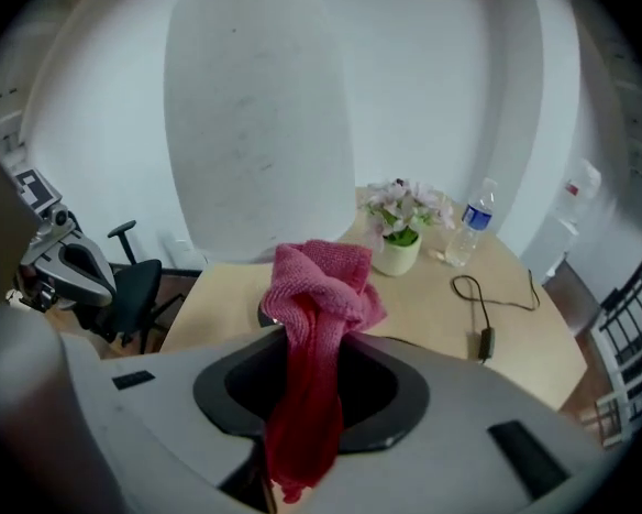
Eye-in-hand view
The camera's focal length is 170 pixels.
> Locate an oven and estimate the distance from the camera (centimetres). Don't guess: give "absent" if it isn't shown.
absent
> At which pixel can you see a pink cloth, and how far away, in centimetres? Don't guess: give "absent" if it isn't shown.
column 316, row 296, 9 cm
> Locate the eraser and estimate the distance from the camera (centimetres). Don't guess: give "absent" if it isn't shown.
absent
